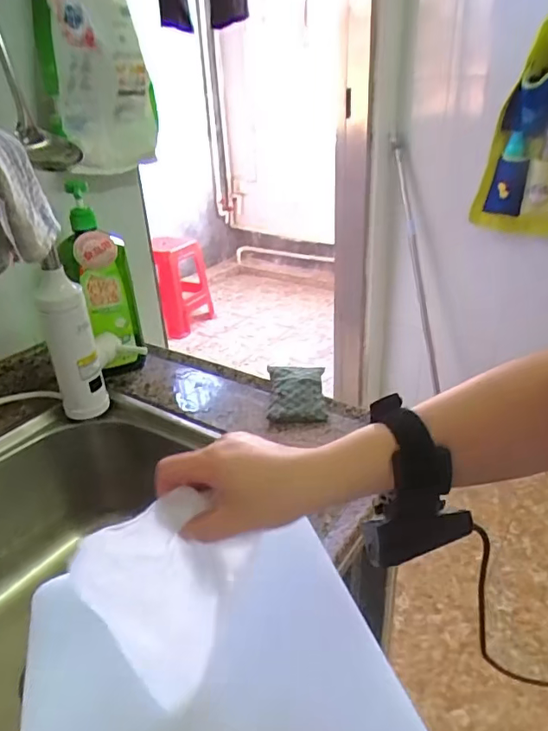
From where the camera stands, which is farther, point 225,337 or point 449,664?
point 225,337

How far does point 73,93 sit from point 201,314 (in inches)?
84.67

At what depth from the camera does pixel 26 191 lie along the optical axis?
0.49 metres

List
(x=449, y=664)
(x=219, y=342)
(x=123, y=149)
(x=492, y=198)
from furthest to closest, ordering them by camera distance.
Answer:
(x=219, y=342)
(x=492, y=198)
(x=449, y=664)
(x=123, y=149)

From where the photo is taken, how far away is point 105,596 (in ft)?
1.19

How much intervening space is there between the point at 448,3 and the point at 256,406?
134.1cm

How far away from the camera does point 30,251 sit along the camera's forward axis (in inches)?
20.06

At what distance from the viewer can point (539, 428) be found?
1.072ft

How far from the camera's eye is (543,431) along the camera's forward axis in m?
0.33

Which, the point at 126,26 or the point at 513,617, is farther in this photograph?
the point at 513,617

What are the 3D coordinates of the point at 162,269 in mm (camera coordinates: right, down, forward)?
(-562, -484, 2609)

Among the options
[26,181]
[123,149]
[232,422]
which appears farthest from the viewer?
[123,149]

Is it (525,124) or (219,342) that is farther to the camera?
(219,342)

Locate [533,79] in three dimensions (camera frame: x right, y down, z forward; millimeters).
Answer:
(584, -644, 1168)

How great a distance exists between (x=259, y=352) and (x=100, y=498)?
1.82 m

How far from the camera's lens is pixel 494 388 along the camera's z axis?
33.7 cm

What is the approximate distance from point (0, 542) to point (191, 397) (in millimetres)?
316

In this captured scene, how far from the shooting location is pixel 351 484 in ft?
1.09

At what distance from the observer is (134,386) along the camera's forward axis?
2.539ft

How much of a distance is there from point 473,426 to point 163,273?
8.047ft

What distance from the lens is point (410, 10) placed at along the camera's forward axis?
3.701ft

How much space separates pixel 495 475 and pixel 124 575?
0.853 feet

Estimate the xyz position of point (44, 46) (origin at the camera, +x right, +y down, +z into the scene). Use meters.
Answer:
(-0.291, -0.405, 0.658)
